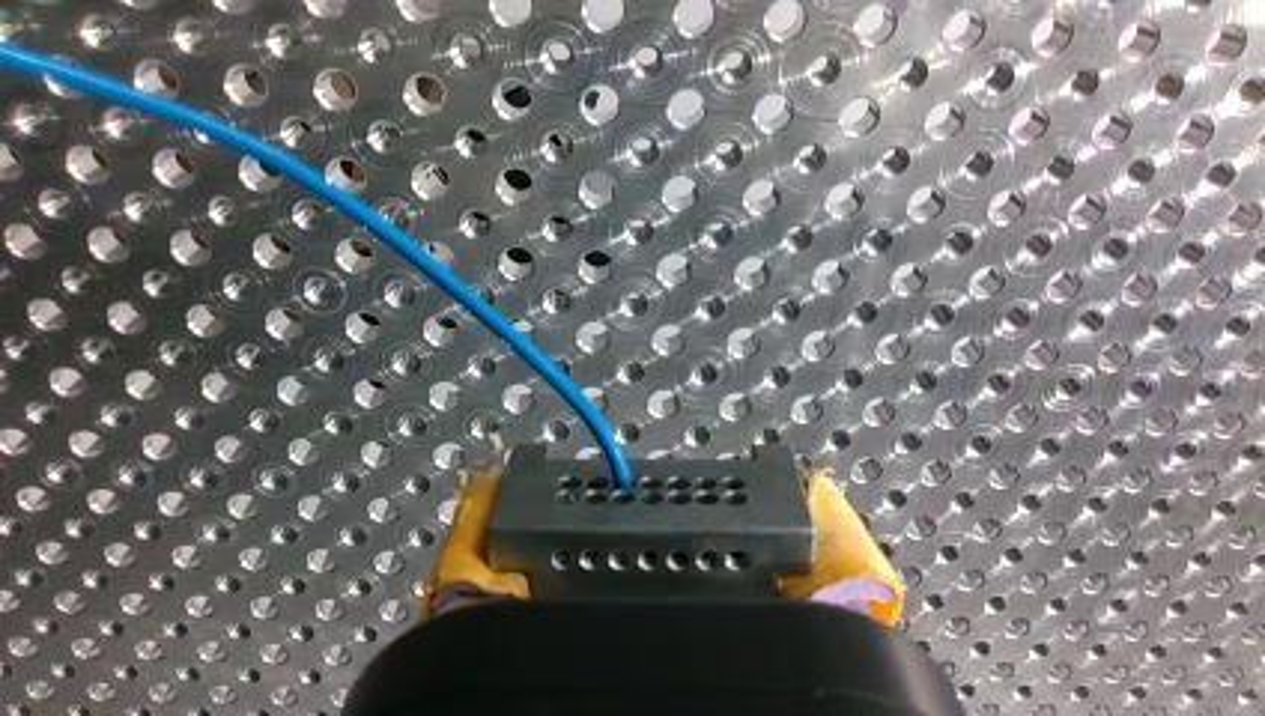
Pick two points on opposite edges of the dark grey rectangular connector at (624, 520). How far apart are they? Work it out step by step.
Physical span ≈ 4.4 cm
Opposite edges: (493, 520), (810, 520)
Span in pixels = 810 - 493 = 317 px
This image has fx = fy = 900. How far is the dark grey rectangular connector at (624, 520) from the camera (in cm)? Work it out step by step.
Distance from the camera = focal length · physical span / span in pixels = 900 · 4.4 / 317 = 12.5 cm
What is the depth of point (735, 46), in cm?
20.3
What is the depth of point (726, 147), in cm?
21.4
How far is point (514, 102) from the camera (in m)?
0.209
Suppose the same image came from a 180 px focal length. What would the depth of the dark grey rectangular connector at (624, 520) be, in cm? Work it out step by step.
Distance from the camera = focal length · physical span / span in pixels = 180 · 4.4 / 317 = 2.5 cm
